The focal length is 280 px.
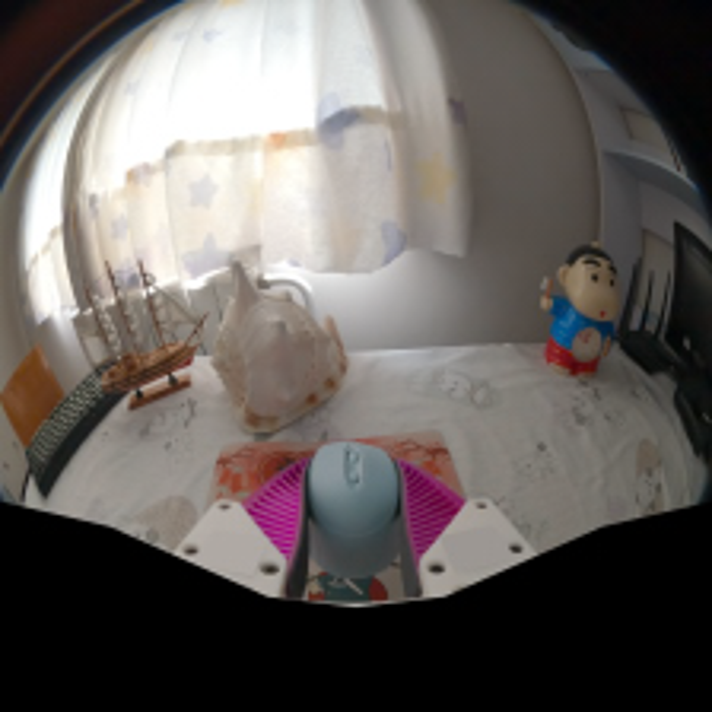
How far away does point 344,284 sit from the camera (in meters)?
0.628

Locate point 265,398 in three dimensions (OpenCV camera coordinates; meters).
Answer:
(-0.105, 0.051, 0.307)

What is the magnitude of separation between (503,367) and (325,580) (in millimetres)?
387

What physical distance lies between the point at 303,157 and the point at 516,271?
1.782ft

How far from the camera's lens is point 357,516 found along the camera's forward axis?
0.340 feet

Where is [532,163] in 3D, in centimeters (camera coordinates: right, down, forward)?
(41.6, -45.2, 42.7)

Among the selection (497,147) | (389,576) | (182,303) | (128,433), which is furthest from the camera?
(182,303)

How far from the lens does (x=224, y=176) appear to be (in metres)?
0.474

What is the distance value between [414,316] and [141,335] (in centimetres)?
57.6

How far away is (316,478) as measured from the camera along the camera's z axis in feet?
0.383

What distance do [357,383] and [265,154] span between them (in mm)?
461

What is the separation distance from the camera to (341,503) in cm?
10.6

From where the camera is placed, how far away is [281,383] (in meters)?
0.304

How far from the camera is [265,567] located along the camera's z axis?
0.061 m

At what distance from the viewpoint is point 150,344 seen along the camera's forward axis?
0.339 m

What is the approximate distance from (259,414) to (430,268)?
48.1 cm

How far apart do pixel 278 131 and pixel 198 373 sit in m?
0.476

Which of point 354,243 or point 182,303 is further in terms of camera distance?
point 182,303

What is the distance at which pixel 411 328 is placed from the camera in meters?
0.677

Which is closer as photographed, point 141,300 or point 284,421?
point 284,421

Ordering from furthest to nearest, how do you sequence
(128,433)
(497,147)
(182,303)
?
(182,303) > (497,147) > (128,433)

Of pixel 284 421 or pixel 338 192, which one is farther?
pixel 338 192

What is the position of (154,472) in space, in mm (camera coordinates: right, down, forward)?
(-249, 144, 249)
